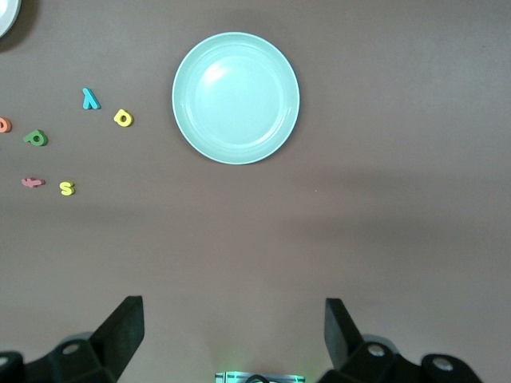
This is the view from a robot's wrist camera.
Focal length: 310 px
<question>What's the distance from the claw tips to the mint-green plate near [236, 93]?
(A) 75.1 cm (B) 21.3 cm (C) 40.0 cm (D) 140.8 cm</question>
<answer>C</answer>
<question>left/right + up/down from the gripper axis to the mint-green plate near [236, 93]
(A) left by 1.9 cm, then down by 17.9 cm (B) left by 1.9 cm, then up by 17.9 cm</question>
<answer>B</answer>
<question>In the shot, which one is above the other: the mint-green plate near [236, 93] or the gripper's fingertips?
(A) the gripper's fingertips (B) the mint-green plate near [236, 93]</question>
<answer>B</answer>
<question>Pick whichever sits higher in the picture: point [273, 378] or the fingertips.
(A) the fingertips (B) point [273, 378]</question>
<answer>A</answer>
